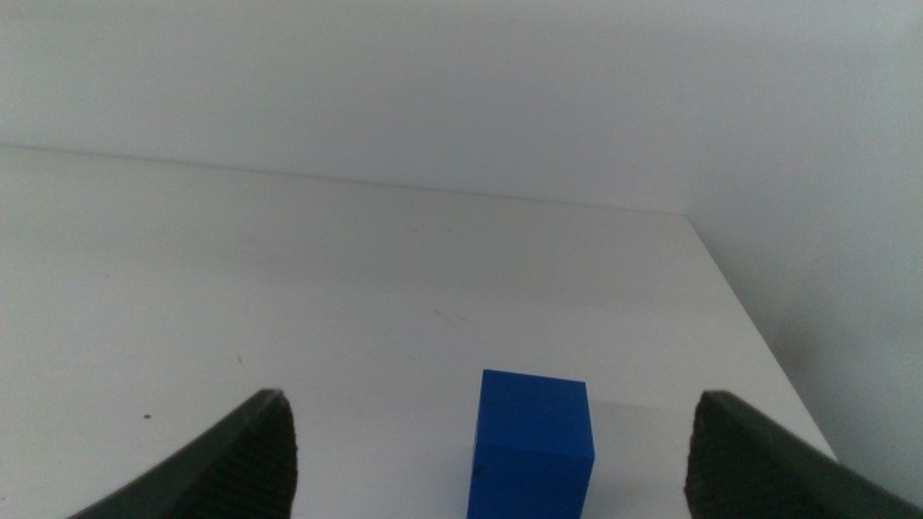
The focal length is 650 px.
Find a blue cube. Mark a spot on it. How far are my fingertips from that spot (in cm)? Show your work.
Where the fingertips would meet: pixel (492, 438), depth ≈ 11.9 cm
Blue cube: pixel (534, 441), depth ≈ 26.5 cm
Ahead = object depth - fingertip depth = 26.5 - 11.9 = 14.6 cm
Right of the fingertips ≈ 2.6 cm
Down from the fingertips ≈ 4.1 cm
Total distance = sqrt(ahead^2 + right^2 + down^2) = sqrt(14.6^2 + 2.6^2 + 4.1^2) = 15.4 cm
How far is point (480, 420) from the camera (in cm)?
27.5
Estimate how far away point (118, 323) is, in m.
0.403
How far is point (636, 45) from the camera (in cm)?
58.1
